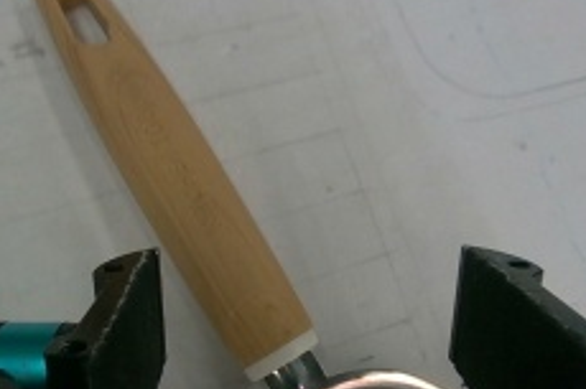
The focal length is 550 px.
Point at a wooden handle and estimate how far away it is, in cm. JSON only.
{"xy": [159, 151], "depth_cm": 13.4}
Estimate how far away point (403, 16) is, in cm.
16.8
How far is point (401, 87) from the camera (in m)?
0.163
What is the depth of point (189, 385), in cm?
13.9
